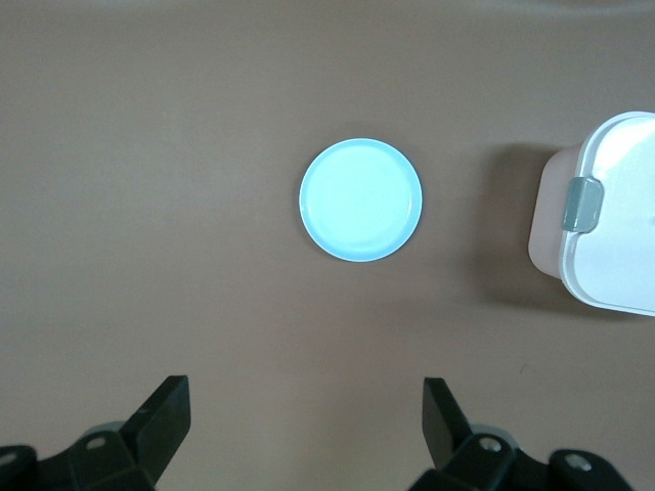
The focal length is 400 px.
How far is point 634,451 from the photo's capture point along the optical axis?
0.671m

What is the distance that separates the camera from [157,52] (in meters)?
0.594

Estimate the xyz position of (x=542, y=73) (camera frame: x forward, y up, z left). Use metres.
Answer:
(0.602, 0.271, -0.325)

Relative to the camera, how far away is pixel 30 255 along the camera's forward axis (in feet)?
2.047

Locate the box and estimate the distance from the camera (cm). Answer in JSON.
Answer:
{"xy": [614, 206], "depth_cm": 46.9}

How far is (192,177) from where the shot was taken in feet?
2.015

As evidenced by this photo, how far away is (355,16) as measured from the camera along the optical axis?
591 millimetres

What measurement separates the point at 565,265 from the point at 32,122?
784 millimetres

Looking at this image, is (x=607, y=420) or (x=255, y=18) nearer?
(x=255, y=18)

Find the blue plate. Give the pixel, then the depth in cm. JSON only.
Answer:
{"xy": [360, 199], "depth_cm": 61.5}

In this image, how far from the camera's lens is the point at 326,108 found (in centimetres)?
60.6

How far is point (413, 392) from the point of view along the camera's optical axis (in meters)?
0.655

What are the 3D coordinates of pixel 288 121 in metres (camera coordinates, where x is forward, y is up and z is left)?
(0.607, 0.197, 0.065)

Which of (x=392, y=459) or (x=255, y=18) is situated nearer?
(x=255, y=18)

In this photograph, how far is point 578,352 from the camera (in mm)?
651

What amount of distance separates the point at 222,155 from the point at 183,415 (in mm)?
520

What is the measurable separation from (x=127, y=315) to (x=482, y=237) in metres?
0.583

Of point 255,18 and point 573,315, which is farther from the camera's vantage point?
point 573,315

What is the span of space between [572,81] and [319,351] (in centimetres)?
57.7
